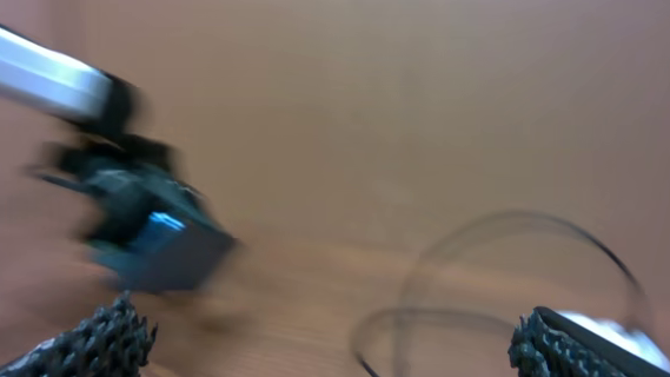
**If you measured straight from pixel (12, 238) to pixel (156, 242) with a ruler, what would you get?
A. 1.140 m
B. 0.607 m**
B

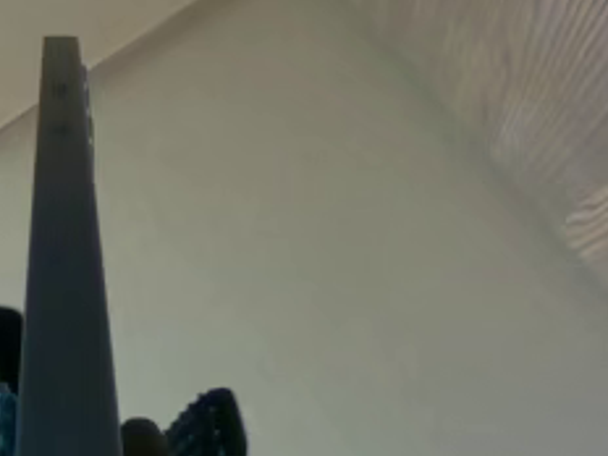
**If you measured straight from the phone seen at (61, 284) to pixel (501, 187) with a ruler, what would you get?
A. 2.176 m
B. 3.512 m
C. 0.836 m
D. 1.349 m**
C

